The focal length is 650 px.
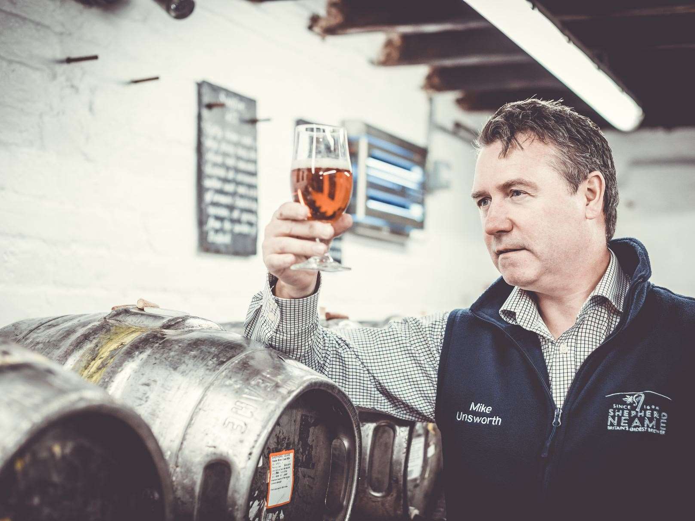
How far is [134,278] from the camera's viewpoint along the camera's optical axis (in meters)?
2.64

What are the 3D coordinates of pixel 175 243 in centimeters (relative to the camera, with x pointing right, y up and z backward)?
(-74, 7, -282)

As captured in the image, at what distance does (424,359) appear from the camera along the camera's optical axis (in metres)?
1.94

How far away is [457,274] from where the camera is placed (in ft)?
18.1

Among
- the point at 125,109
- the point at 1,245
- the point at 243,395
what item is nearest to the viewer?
the point at 243,395

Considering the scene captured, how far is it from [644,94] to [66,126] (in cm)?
485

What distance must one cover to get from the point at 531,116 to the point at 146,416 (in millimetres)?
1337

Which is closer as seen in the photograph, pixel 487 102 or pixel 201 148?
pixel 201 148

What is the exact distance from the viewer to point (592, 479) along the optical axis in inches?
64.1

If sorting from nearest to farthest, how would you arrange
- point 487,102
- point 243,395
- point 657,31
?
1. point 243,395
2. point 657,31
3. point 487,102

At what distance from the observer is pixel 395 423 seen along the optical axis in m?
2.14

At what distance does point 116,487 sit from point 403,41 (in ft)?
12.5

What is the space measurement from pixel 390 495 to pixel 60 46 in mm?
1956

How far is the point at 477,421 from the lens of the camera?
181 centimetres

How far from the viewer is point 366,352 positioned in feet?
6.21

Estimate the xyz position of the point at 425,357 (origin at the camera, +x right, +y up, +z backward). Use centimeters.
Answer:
(23, -29, -194)

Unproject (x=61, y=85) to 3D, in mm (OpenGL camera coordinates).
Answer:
(-1019, 625, -2349)

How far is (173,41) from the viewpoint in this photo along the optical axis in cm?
284

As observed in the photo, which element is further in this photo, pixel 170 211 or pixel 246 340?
pixel 170 211

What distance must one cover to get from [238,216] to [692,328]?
6.84 feet

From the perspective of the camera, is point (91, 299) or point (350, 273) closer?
point (91, 299)

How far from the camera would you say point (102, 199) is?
2.51m

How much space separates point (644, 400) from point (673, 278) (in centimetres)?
523
